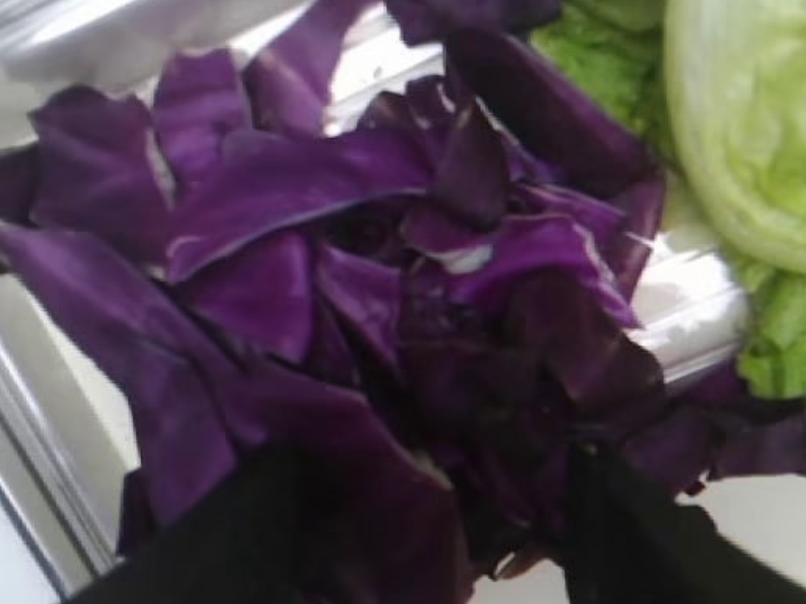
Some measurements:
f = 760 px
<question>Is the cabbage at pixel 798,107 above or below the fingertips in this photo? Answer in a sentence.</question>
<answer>The cabbage at pixel 798,107 appears above the fingertips in the photo.</answer>
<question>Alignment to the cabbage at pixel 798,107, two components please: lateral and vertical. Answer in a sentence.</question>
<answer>To center the cabbage at pixel 798,107 on the tool axis, the gripper moves 5.8cm to the right and 5.7cm up.</answer>
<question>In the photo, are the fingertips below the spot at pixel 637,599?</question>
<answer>No.</answer>
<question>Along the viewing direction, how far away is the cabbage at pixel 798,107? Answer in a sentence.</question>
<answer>The depth of the cabbage at pixel 798,107 is 12.1cm.</answer>
